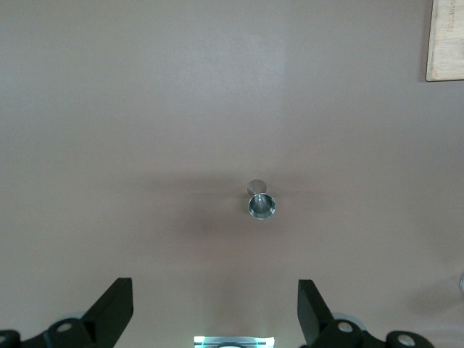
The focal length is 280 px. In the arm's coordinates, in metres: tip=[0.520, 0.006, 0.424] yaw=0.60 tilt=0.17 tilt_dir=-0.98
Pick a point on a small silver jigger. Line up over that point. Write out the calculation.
Small silver jigger: at (262, 204)
Where the gripper would land: (229, 154)
Error right in the image ≈ 0.061 m
Error up in the image ≈ -0.081 m
Image right, in the arm's axes = (cos(yaw), sin(yaw)) = (cos(0.60), sin(0.60)) = (0.825, 0.565)
Image up, in the arm's axes = (-sin(yaw), cos(yaw)) = (-0.565, 0.825)
Move = error right * image right + error up * image up = 0.061 * (0.825, 0.565) + (-0.081) * (-0.565, 0.825) = (0.096, -0.032) m
New position = tip + move = (0.520, 0.006) + (0.096, -0.032) = (0.616, -0.026) m
Length of the move = sqrt(0.096^2 + (-0.032)^2) = 0.101 m
Lined up already (within 0.02 m)? 0.101 >= 0.02, so no
